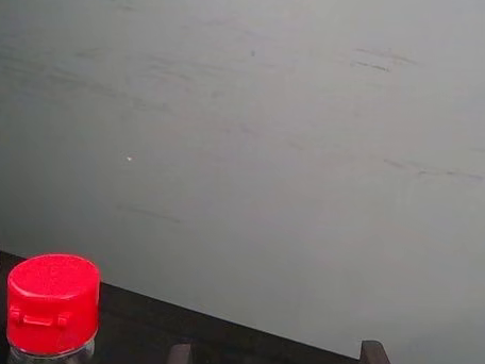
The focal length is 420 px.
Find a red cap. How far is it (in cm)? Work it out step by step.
Position in the image: (52, 288)
Endpoints: (52, 354), (54, 255)
Size in the image = √((54 − 52)² + (354 − 255)²) = 99 px
Physical size ≈ 3.3 cm
Depth = focal length × physical size ÷ size in the image = 420 × 3.3 ÷ 99 = 14.0 cm
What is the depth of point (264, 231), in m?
0.69
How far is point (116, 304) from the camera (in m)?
0.41
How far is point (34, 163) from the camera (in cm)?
74.5
